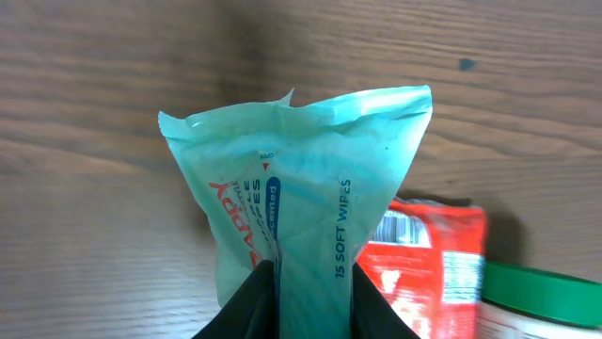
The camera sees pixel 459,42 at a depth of 0.245 m.
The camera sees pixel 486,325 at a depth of 0.190 m.
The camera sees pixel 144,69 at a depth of 0.190 m.
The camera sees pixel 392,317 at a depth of 0.060 m.
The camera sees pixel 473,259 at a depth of 0.193 m.
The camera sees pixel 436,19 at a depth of 0.243 m.
